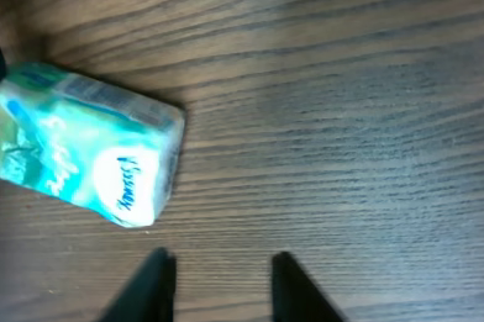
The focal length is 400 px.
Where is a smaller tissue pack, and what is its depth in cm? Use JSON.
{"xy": [87, 136], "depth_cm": 14.7}
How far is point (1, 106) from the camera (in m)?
0.15
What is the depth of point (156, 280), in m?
0.07
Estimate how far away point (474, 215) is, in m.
0.15
